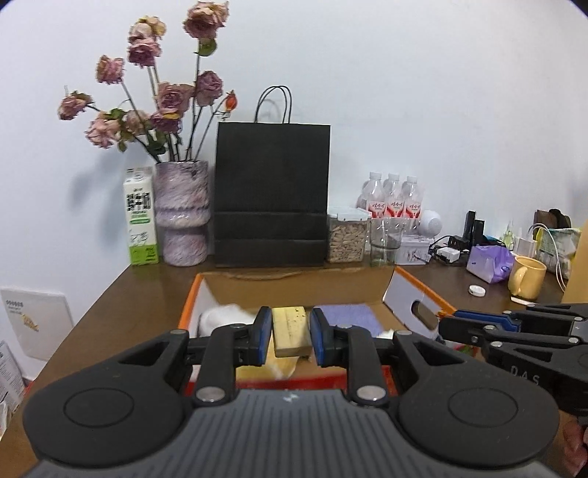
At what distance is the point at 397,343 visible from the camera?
8.9 centimetres

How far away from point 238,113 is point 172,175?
24.3 cm

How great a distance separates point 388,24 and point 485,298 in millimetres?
811

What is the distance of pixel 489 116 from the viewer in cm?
72.4

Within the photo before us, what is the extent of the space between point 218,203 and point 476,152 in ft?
2.793

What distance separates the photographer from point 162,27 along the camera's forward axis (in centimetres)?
37.1

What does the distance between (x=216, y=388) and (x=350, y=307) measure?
408 millimetres

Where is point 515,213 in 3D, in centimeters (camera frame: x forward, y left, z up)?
(86.0, -93.6, 13.6)

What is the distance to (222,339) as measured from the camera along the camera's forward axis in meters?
0.088

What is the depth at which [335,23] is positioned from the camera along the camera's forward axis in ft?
1.919

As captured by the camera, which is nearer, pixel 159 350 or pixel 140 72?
pixel 159 350

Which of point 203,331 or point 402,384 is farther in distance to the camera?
point 203,331

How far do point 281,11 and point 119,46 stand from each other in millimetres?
476

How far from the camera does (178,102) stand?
0.427 m

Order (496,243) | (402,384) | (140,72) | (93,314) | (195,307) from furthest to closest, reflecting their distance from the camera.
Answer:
(496,243)
(140,72)
(93,314)
(195,307)
(402,384)

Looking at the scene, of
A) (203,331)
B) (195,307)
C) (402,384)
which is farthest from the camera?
(195,307)

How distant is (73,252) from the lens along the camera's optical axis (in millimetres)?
659

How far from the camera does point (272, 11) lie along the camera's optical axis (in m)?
0.553

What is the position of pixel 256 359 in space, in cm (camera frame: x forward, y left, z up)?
(9.4, 1.3, -4.1)

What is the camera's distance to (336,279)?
0.443 m

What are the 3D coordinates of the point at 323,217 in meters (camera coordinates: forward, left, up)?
(0.627, -0.074, 0.064)

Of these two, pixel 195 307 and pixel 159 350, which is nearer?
pixel 159 350

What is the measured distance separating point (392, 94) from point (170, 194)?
2.156ft
